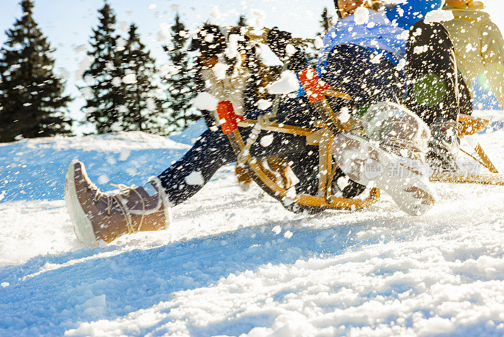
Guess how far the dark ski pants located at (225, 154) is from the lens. ~153 cm
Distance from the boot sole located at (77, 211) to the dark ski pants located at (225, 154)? ~47 cm
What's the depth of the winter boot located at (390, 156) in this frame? ~148 cm
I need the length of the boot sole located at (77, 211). ~25 cm
